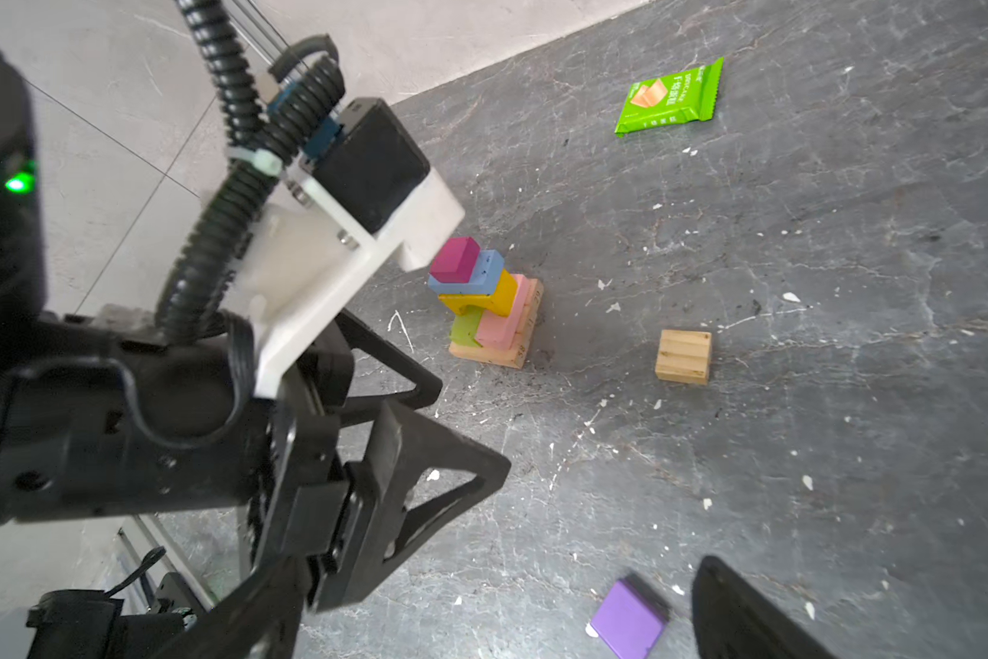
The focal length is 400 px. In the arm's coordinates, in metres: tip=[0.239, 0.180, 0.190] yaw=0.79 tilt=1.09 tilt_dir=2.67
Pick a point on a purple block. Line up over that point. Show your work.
Purple block: pixel (626, 624)
Spot straight below the gripper: (652, 585)
Gap right in the picture ≈ -0.014 m
Gap up in the picture ≈ -0.017 m
Picture right, in the arm's axes = (cos(yaw), sin(yaw)) = (cos(0.79), sin(0.79)) = (0.704, 0.710)
Picture up, in the arm's axes = (-sin(yaw), cos(yaw)) = (-0.710, 0.704)
Move = gap right × picture right + gap up × picture up = -0.014 × (0.704, 0.710) + (-0.017) × (-0.710, 0.704) = (0.002, -0.022) m
New position = tip + move = (0.239, 0.180) + (0.002, -0.022) = (0.241, 0.158) m
Distance to move = √(0.002² + (-0.022)²) = 0.022 m
Lined up already (within 0.02 m)? 0.022 ≥ 0.02, so no
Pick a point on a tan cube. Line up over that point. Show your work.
Tan cube: pixel (685, 346)
Spot straight below the gripper: (652, 585)
Gap right in the picture ≈ 0.049 m
Gap up in the picture ≈ 0.125 m
Picture right, in the arm's axes = (cos(yaw), sin(yaw)) = (cos(0.79), sin(0.79)) = (0.704, 0.710)
Picture up, in the arm's axes = (-sin(yaw), cos(yaw)) = (-0.710, 0.704)
Move = gap right × picture right + gap up × picture up = 0.049 × (0.704, 0.710) + 0.125 × (-0.710, 0.704) = (-0.054, 0.123) m
New position = tip + move = (0.239, 0.180) + (-0.054, 0.123) = (0.185, 0.303) m
Distance to move = √((-0.054)² + 0.123²) = 0.134 m
Lined up already (within 0.02 m)? 0.134 ≥ 0.02, so no
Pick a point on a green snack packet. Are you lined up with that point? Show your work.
Green snack packet: pixel (669, 100)
Spot straight below the gripper: (652, 585)
Gap right in the picture ≈ 0.089 m
Gap up in the picture ≈ 0.340 m
Picture right, in the arm's axes = (cos(yaw), sin(yaw)) = (cos(0.79), sin(0.79)) = (0.704, 0.710)
Picture up, in the arm's axes = (-sin(yaw), cos(yaw)) = (-0.710, 0.704)
Move = gap right × picture right + gap up × picture up = 0.089 × (0.704, 0.710) + 0.340 × (-0.710, 0.704) = (-0.179, 0.303) m
New position = tip + move = (0.239, 0.180) + (-0.179, 0.303) = (0.060, 0.483) m
Distance to move = √((-0.179)² + 0.303²) = 0.352 m
Lined up (within 0.02 m)? 0.352 ≥ 0.02, so no
